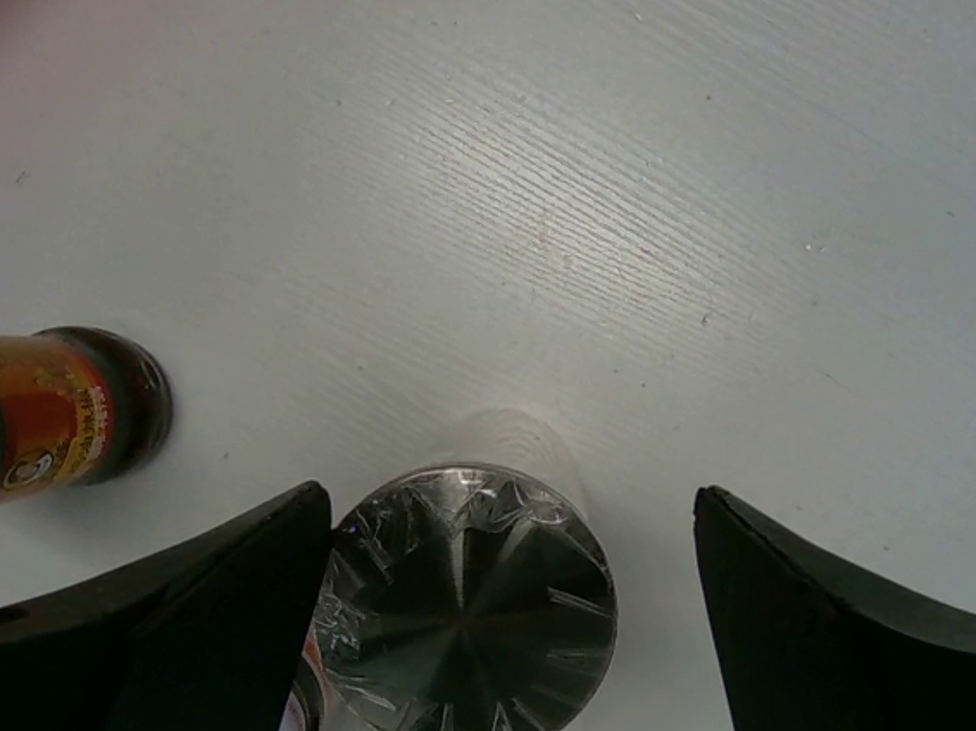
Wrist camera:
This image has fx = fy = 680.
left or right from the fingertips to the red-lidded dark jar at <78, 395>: left
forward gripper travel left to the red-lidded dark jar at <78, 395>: 7.4 centimetres
